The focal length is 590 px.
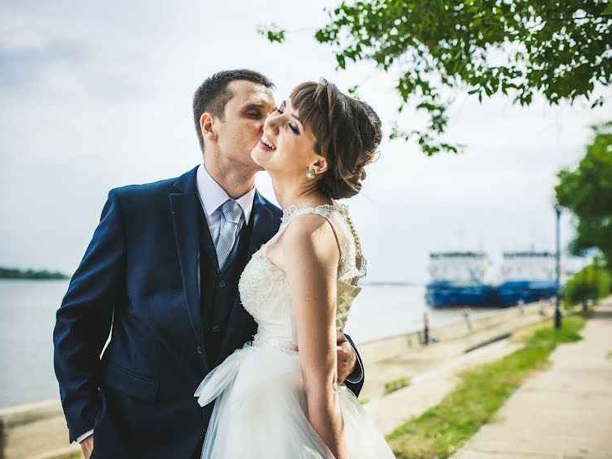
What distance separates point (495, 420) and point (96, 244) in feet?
20.8

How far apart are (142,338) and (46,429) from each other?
7333mm

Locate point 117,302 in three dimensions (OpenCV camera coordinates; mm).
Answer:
(-816, 317, 2610)

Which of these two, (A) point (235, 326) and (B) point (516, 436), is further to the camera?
(B) point (516, 436)

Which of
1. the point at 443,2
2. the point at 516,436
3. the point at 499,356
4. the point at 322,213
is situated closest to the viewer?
the point at 322,213

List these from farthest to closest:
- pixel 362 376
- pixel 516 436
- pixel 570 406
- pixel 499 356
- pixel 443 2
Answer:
pixel 499 356, pixel 570 406, pixel 516 436, pixel 443 2, pixel 362 376

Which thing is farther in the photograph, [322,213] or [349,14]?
[349,14]

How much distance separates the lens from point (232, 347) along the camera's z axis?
2485mm

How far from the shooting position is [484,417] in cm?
748

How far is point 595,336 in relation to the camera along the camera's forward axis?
20284mm

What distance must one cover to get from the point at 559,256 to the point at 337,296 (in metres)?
35.6

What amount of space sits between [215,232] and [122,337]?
596 millimetres

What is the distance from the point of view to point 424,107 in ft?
16.0

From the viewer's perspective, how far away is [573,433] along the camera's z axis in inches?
271

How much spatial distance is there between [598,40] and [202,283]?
2.60 metres

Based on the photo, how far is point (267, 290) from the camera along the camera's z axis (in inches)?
87.6

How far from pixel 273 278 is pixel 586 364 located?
12763mm

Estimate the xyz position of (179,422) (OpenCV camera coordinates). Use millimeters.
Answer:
(-520, 795, 2467)

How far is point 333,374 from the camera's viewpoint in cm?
200

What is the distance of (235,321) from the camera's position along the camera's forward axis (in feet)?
8.15

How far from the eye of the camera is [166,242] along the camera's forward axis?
2.57 meters

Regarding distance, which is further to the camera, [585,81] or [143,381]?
[585,81]

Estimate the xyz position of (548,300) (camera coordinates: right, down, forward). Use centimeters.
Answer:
(3196, 932, 7736)
